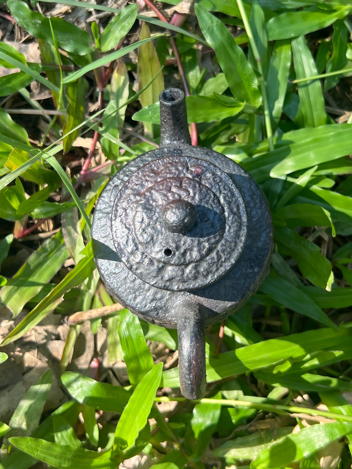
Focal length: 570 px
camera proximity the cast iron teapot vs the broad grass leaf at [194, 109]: the cast iron teapot
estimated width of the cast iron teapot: 2.7 in
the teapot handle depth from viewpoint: 8.6 in
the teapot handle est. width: 0.4 in
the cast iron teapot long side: 4.8 in
